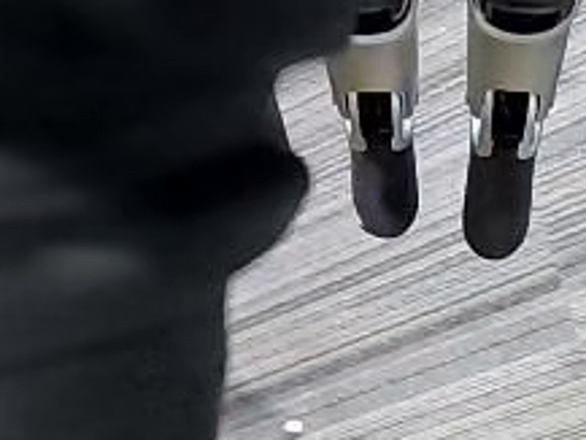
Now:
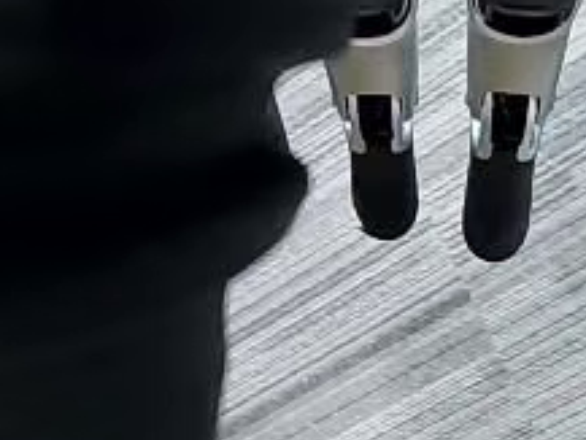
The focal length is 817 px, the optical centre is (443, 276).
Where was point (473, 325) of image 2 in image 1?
[559, 312]
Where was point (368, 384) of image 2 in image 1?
[446, 354]
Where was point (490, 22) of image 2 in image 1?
on the gripper
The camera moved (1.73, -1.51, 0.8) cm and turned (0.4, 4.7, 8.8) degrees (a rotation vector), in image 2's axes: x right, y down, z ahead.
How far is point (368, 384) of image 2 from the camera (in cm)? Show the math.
Match in image 1: (446, 354)
Lens distortion: small
With the camera's turn undone = (446, 354) rotated by (-0.4, -4.7, -8.8) degrees = (391, 364)
Shift in x = 391 − 368 = 23 px
Pixels from centre = 391 − 443 = -52 px
Depth = (focal length × move right − pixels from centre × move ahead) ÷ shift = (817 × 1.73 − (-52) × 0.8) ÷ 23 = (1413.41 − (-41.6)) ÷ 23 = 1455.01 ÷ 23 = 63.3 cm
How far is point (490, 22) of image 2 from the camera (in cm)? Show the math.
Match in image 1: it moves with the camera, so can't triangulate
Estimated depth ≈ 13.8 cm
